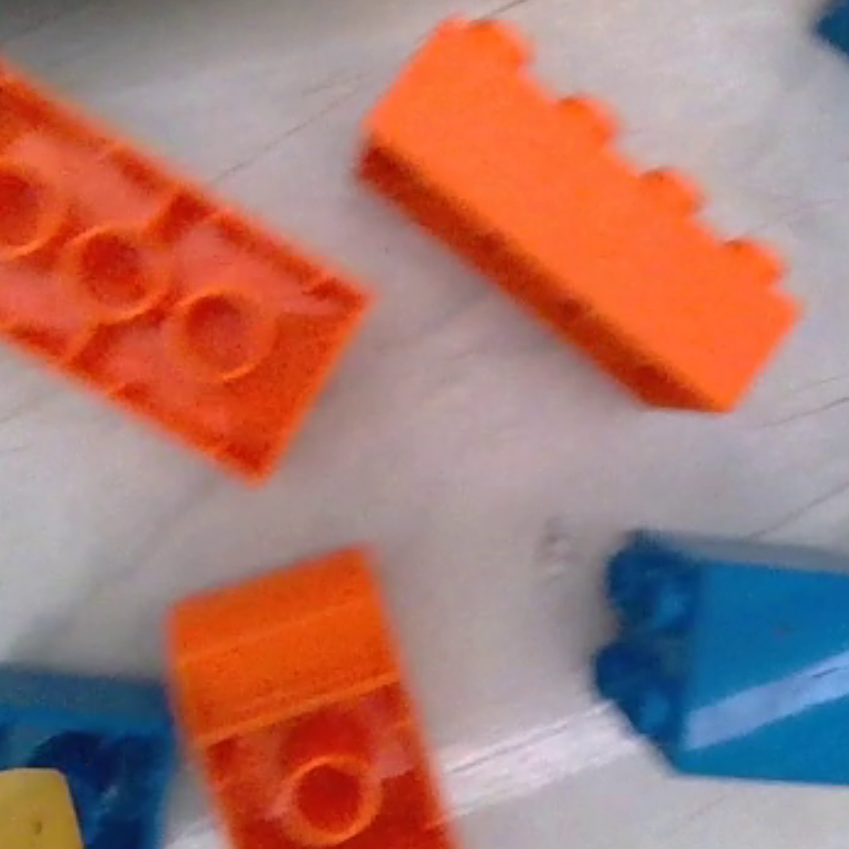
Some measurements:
If this shot were displayed mirrored, like a selfie preview, is the blue brick at x=99, y=732 on the left or right of the orange curved brick at x=504, y=168?
Right.
As the camera sees it, are both 'the gripper isn't left of the blue brick at x=99, y=732' and 'the blue brick at x=99, y=732 isn't right of the gripper' true?
Yes.
If this picture were rotated 90 degrees clockwise, which of the blue brick at x=99, y=732 or the orange curved brick at x=504, y=168 would be further left?
The blue brick.
